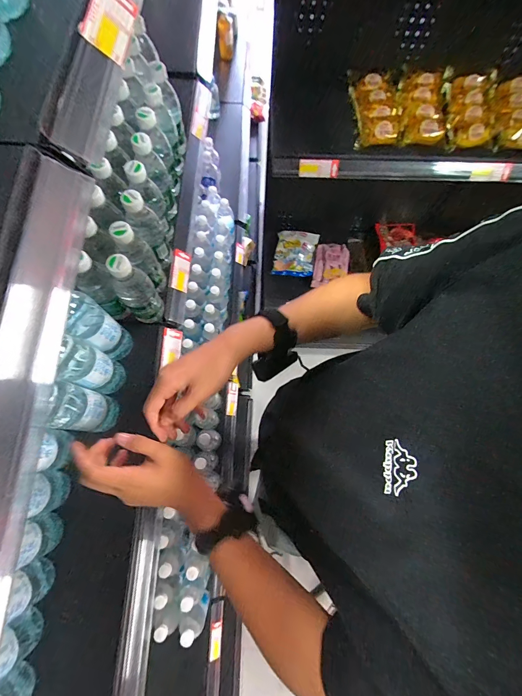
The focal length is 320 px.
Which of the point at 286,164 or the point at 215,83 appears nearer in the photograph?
the point at 286,164

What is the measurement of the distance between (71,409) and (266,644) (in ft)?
1.202

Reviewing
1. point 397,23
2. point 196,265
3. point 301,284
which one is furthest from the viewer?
point 301,284

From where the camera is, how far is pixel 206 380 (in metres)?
0.394

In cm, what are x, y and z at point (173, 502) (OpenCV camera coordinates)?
(-10.7, 19.0, 39.2)

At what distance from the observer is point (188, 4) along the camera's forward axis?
3.496 feet

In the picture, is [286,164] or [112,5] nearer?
[112,5]

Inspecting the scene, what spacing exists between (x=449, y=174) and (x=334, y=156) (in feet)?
0.927

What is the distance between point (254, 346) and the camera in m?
0.416

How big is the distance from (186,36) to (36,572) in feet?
5.251

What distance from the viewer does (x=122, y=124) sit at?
1.894 feet

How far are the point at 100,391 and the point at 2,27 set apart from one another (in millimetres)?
452

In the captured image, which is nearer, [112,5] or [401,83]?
[112,5]

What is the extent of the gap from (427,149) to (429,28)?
24.6cm

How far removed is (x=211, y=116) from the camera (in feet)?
4.775

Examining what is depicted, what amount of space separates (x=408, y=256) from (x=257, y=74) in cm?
197.1

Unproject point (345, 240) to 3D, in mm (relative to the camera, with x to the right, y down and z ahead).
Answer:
(369, -468, 1388)

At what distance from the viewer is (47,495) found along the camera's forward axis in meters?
0.469

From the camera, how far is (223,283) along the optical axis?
43.23 inches

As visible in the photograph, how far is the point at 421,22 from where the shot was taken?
0.675 metres

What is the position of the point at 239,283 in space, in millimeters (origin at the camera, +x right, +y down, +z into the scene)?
(-99, -294, 1461)

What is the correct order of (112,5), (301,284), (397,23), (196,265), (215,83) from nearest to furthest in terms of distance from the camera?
(112,5), (397,23), (196,265), (301,284), (215,83)

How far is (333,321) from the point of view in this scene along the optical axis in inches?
18.51
